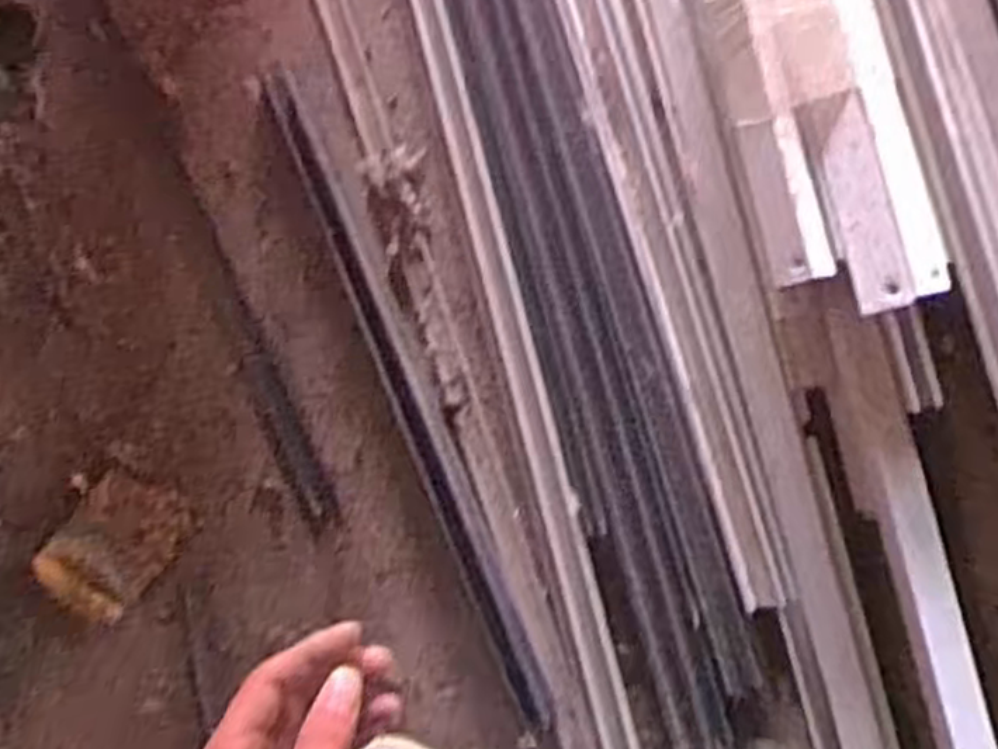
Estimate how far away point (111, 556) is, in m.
0.704
